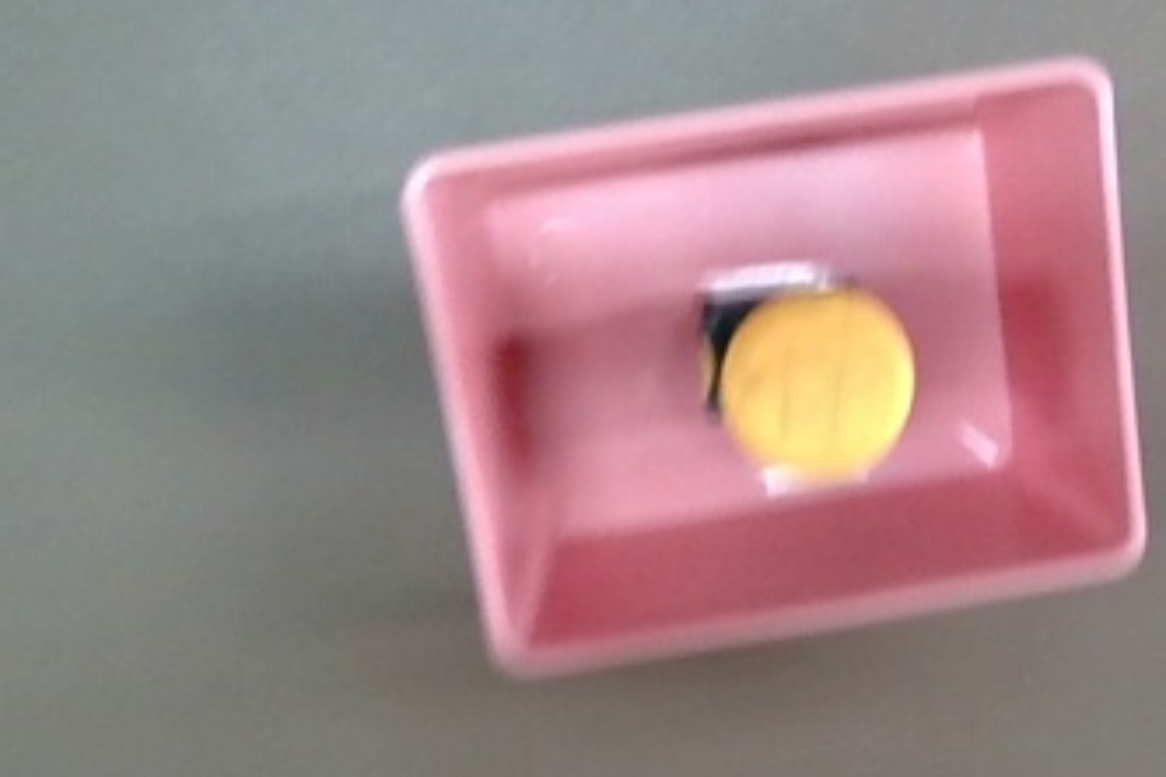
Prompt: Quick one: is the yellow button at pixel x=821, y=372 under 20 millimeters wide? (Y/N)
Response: N

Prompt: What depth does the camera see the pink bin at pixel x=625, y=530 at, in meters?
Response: 0.356 meters

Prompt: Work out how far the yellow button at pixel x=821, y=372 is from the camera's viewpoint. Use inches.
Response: 10.6 inches

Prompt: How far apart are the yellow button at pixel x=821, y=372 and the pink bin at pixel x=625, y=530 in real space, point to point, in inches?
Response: 4.0 inches

